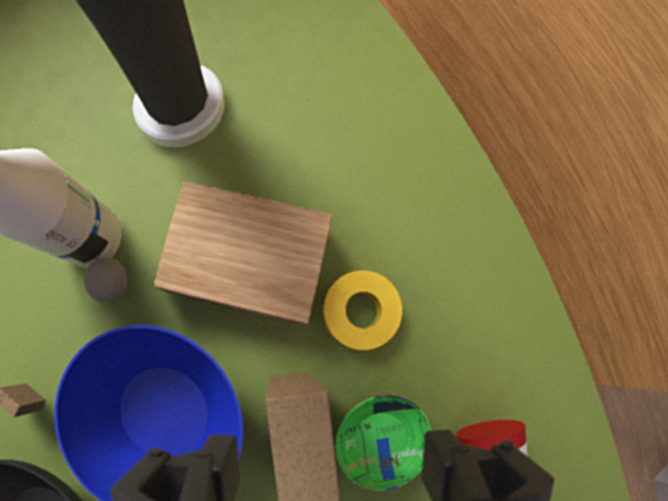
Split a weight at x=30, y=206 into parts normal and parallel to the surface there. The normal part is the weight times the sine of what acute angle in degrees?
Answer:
26
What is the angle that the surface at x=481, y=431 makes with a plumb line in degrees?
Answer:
0
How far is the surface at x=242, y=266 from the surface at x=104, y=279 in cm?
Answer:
11.8
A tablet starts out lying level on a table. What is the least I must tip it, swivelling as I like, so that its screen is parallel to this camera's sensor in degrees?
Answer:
14
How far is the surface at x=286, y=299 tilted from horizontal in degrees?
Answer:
0
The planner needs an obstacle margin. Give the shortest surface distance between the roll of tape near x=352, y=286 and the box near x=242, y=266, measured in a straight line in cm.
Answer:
1.1
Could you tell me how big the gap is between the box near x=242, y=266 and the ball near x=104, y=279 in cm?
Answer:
3.3
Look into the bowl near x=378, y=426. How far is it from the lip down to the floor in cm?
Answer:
1.7
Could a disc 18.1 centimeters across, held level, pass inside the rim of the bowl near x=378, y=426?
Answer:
No.
